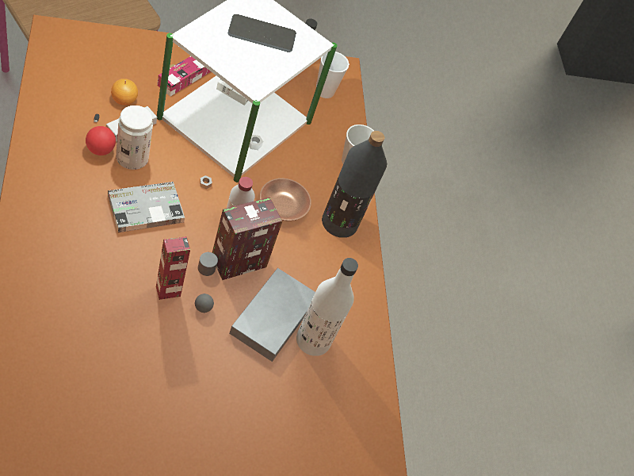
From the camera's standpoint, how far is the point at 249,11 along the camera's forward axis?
79.06 inches

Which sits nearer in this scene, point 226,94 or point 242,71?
point 242,71

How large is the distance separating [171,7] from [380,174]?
7.000 ft

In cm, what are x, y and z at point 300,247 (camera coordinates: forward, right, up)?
(200.4, -3.7, -2.1)

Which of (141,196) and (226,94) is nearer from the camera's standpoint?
(141,196)

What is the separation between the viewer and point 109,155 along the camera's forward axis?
2023 millimetres

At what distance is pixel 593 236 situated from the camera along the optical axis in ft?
11.55

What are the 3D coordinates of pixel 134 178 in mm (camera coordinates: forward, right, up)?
(2003, -414, 134)

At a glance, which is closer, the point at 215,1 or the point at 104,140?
the point at 104,140

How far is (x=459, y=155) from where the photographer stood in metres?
3.60

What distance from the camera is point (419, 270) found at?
10.575 ft

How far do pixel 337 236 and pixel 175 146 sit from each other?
1.435 ft

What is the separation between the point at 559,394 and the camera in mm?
3064

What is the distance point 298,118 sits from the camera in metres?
2.21

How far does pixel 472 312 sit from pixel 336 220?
1316 millimetres

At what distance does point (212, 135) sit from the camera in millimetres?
2113

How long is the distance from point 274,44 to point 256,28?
5.9 centimetres
